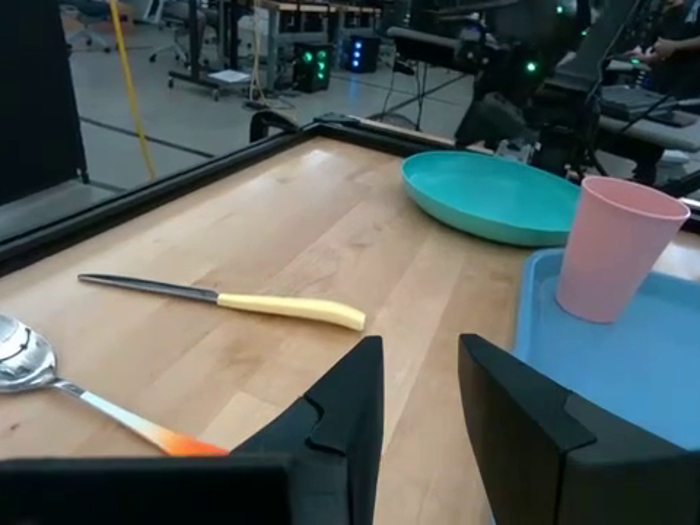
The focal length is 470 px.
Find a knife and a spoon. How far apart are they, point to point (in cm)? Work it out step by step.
Knife: at (331, 312), depth ≈ 34.6 cm
Spoon: at (0, 356), depth ≈ 25.4 cm
Difference in the image plane ≈ 17.3 cm
Depth difference = 34.6 - 25.4 = 9.2 cm
Total distance = sqrt(difference in the image plane^2 + depth difference^2) = sqrt(17.3^2 + 9.2^2) = 19.6 cm
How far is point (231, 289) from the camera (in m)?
0.376
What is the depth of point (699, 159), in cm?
96.0
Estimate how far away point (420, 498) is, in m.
0.245
